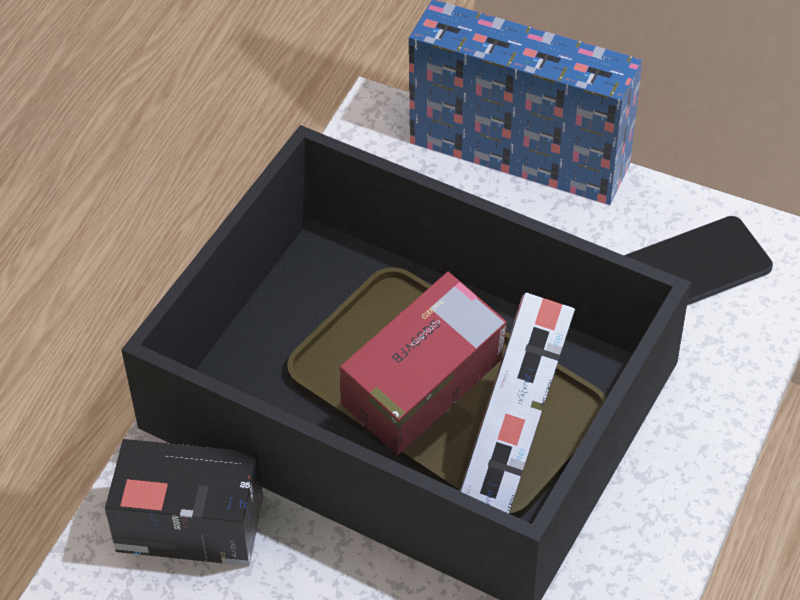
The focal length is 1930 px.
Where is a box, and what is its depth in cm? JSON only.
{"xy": [185, 502], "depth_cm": 161.4}
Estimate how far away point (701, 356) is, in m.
1.790
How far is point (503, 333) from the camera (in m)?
1.627
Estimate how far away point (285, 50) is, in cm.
306.1
